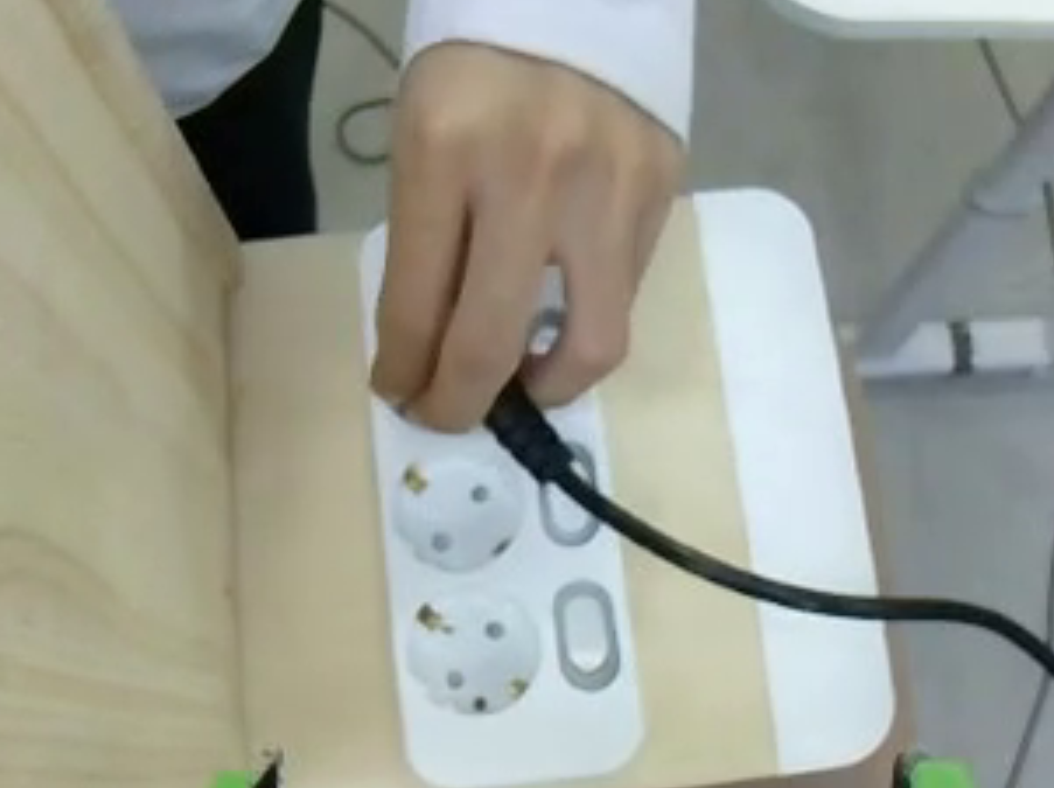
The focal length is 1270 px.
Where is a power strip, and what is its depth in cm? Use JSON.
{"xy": [509, 607], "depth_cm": 35.9}
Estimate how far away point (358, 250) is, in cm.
42.7
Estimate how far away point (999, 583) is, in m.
1.365
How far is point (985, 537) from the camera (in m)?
1.377
